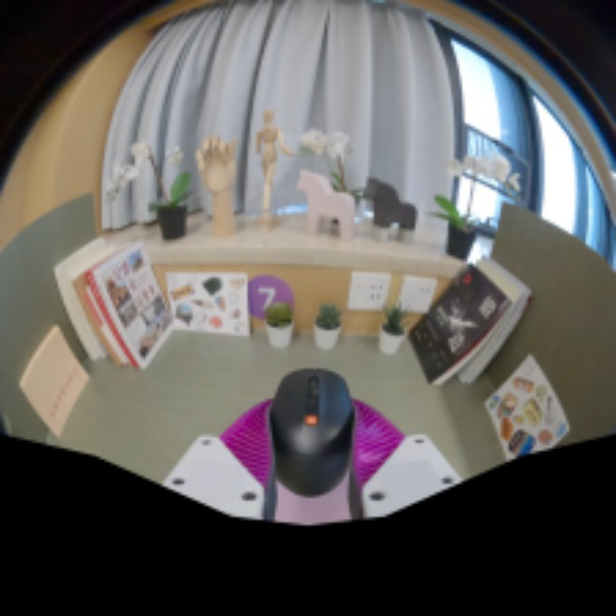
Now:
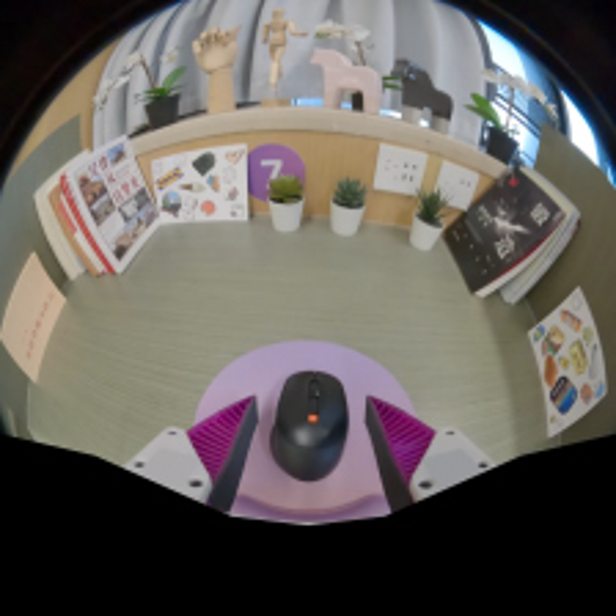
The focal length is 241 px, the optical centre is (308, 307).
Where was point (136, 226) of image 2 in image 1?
[155, 330]
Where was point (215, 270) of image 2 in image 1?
[227, 379]
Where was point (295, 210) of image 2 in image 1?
[286, 332]
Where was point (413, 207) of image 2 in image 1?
[380, 321]
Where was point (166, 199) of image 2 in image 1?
[179, 309]
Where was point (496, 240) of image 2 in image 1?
[449, 337]
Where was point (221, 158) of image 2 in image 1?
[226, 283]
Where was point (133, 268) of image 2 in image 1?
[154, 366]
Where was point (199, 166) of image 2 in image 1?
[208, 287]
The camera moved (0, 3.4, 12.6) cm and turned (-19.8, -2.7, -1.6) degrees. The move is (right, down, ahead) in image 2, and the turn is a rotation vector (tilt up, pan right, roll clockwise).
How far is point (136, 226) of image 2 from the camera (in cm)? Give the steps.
Same point in image 1: (155, 330)
Lens distortion: too large to triangulate
Depth by eye: about 36.1 cm
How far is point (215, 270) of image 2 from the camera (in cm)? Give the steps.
Same point in image 1: (227, 379)
Lens distortion: too large to triangulate
Depth by eye: about 34.7 cm
